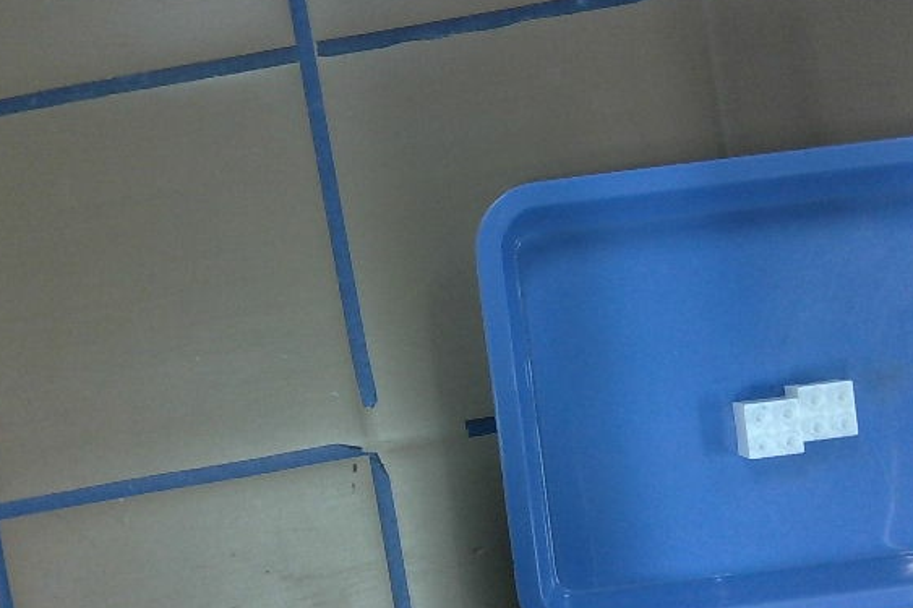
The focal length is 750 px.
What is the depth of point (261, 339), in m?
0.454
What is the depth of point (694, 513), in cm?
45.4
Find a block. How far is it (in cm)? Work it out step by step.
Location: (766, 422)
Endpoints: (737, 431), (800, 424)
Size in the image = √((800 − 737)² + (431 − 424)²) = 63 px
True size ≈ 3.5 cm
Depth = focal length × true size / size in the image = 750 × 3.5 / 63 = 41.7 cm
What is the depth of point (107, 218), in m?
0.453
